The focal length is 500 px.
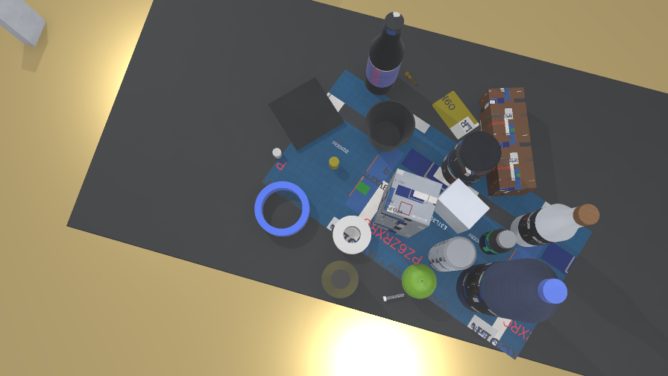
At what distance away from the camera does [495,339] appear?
2.947 feet

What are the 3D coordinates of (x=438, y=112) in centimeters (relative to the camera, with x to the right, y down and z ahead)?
(20.4, -14.9, 97.8)

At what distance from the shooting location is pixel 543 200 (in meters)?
0.947

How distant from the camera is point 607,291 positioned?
3.006ft

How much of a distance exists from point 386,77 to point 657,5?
153.0 centimetres

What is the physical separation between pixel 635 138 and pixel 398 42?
52.7cm

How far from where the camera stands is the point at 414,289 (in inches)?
33.96

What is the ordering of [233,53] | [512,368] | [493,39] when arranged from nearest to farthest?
[233,53]
[512,368]
[493,39]

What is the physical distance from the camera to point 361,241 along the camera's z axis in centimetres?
91.1

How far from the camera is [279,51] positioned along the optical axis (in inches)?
39.38

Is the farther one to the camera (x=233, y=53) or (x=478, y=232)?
(x=233, y=53)

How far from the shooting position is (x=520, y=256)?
3.041 ft

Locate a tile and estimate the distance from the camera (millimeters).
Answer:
[306,113], 967 millimeters

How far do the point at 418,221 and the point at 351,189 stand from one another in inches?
9.29

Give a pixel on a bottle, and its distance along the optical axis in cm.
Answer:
(552, 224), 77.7 cm

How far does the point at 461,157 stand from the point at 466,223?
118mm

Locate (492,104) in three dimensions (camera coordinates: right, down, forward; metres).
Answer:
(0.290, -0.154, 0.912)

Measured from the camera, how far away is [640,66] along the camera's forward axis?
1.800 meters

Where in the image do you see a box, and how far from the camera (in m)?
(460,207), 0.863 m

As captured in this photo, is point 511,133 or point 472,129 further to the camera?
point 472,129
